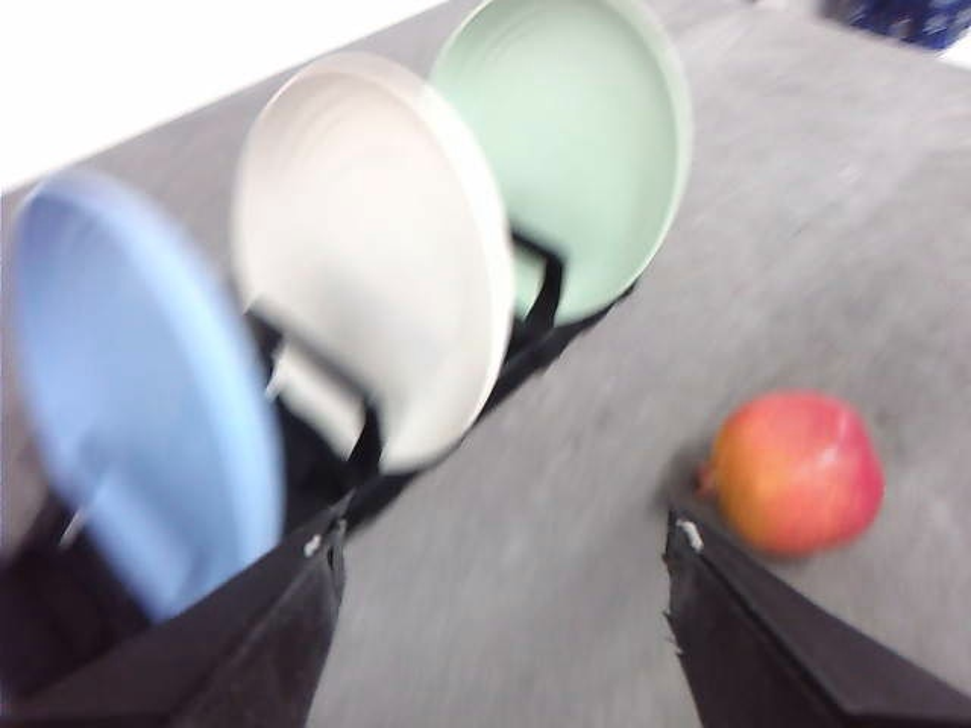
Question: Does the part of the blue plate at (153, 416) lie within pixel columns 0 to width / 2?
Answer: yes

Question: If this photo were printed on thin paper and viewed from the printed side, on which side would the pomegranate at (794, 478) be: left or right?
Answer: right

